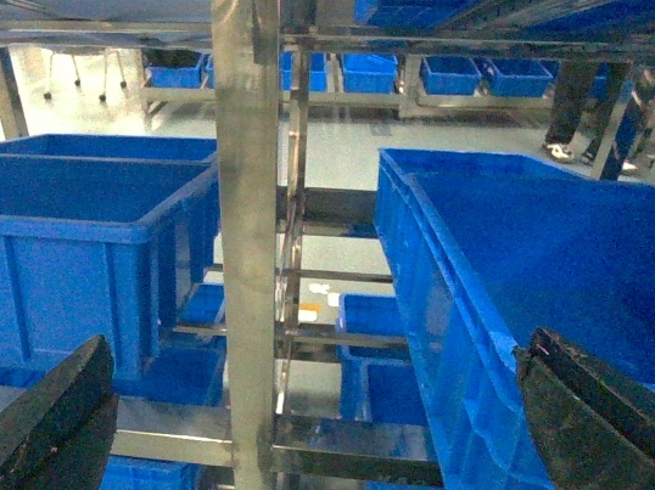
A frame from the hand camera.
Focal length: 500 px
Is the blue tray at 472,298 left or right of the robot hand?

Right

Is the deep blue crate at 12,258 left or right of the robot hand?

Left

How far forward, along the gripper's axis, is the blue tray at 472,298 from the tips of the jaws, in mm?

203 mm

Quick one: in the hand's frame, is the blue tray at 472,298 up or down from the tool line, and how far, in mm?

Down by 141 mm

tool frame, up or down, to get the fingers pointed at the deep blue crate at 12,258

Down

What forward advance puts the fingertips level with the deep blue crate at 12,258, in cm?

32.1 cm

